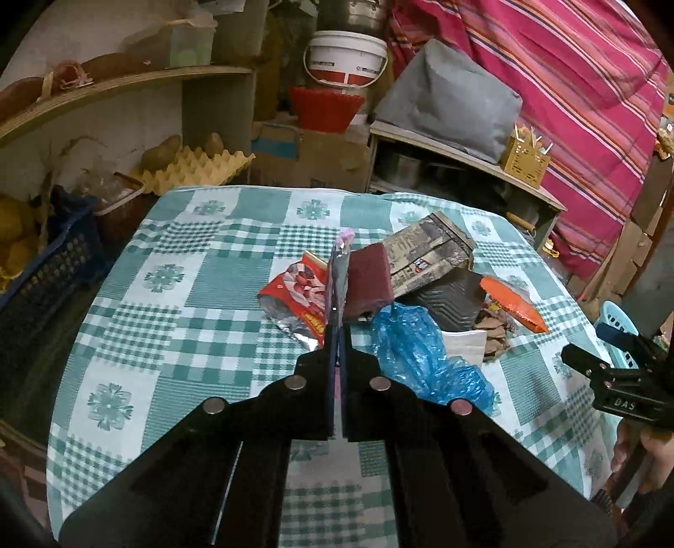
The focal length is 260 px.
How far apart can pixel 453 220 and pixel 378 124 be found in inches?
21.62

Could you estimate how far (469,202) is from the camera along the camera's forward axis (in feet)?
2.837

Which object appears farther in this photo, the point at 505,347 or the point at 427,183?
the point at 427,183

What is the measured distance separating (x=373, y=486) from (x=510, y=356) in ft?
0.652

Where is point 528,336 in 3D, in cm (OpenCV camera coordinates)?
(24.0, 8.5, 25.4)

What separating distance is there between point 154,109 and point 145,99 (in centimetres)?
5.4

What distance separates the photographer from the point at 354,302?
21.5 centimetres

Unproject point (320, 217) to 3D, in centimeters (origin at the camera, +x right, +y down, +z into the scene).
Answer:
(-2.4, -7.4, 37.3)

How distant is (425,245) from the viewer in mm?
237

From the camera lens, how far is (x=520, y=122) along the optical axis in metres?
0.790

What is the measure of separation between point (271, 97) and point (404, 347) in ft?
2.912

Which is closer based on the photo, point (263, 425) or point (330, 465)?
point (263, 425)

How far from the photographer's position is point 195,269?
25.5 cm

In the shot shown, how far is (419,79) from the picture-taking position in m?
0.702

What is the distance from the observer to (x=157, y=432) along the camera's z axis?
0.126m

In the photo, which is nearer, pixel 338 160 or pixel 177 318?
pixel 177 318

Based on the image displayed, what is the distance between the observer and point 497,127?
2.158 ft

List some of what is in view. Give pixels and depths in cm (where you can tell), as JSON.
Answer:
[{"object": "pink wrapper", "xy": [338, 269]}, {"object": "crumpled blue plastic bag", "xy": [425, 359], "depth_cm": 17.2}, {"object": "printed carton", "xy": [429, 254], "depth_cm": 22.6}, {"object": "orange wrapper", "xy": [511, 303], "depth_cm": 19.2}, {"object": "red snack packet", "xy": [294, 303], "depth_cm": 21.0}]
